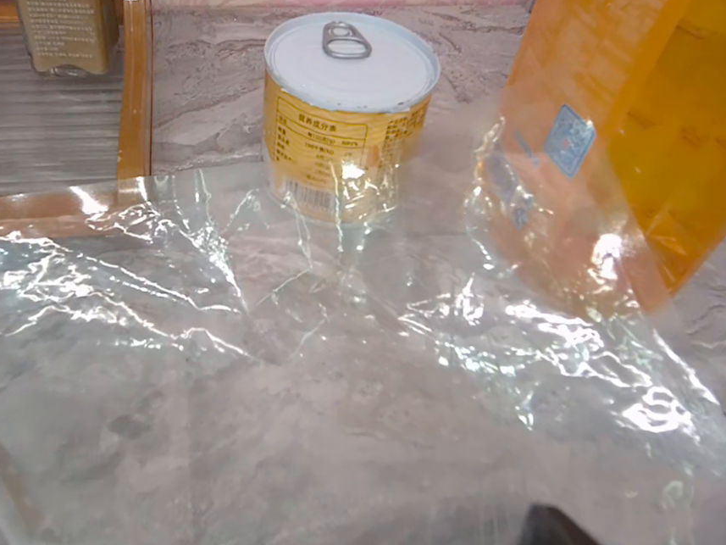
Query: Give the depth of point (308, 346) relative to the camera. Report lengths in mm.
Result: Depth: 221 millimeters.
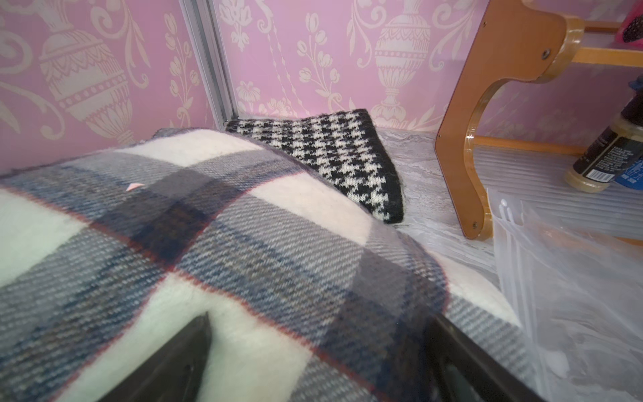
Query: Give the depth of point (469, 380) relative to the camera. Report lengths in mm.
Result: Depth: 69 millimeters.
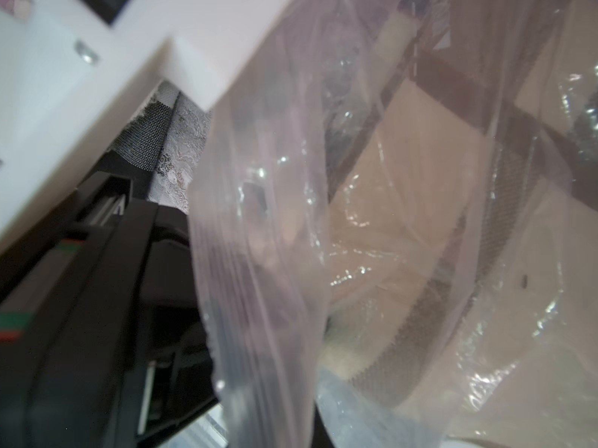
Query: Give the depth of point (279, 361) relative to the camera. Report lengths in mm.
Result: Depth: 84 millimeters.
